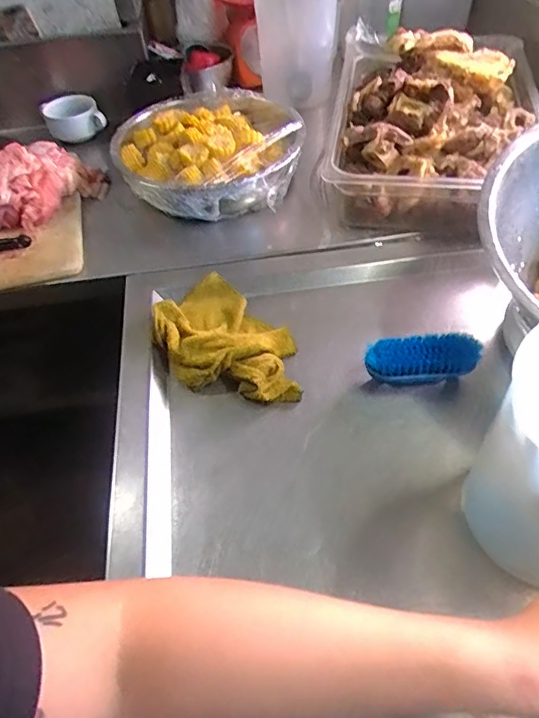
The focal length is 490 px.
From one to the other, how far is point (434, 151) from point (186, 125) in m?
0.426

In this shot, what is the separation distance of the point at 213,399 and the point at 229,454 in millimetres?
79

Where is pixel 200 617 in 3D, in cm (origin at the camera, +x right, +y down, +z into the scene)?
(-3.4, 12.8, 24.0)

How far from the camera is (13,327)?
909mm

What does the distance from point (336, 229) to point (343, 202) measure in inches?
2.02

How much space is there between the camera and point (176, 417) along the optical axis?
58.0 centimetres

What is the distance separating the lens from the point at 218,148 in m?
0.788

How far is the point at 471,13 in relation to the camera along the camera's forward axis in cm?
113.6

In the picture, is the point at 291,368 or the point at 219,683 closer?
the point at 219,683

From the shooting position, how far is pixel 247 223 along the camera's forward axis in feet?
2.686

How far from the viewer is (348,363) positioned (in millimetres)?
623

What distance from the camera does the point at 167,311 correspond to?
664 mm

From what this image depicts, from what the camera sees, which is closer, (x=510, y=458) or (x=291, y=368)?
(x=510, y=458)

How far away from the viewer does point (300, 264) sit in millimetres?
730

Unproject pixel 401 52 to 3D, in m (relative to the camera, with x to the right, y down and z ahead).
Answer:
(0.234, -0.544, 0.863)

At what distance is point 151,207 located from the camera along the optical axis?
81.9 cm

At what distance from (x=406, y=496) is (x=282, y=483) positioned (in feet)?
0.415

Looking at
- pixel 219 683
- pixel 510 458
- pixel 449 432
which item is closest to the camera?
pixel 219 683

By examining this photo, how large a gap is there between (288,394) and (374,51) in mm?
824

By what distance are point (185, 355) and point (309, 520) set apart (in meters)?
0.242

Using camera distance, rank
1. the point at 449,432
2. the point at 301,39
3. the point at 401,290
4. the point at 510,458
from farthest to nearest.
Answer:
the point at 301,39
the point at 401,290
the point at 449,432
the point at 510,458

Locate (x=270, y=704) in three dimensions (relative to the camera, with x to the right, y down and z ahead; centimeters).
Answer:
(0.1, 16.9, 23.8)

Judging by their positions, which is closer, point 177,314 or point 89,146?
point 177,314
